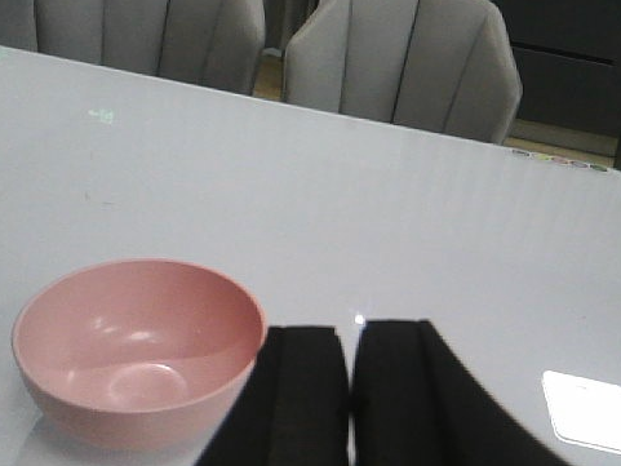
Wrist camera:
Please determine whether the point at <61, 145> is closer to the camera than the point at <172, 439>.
No
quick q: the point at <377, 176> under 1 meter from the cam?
Yes
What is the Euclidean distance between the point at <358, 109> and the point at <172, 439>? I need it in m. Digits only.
1.058
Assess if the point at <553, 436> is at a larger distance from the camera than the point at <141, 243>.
No
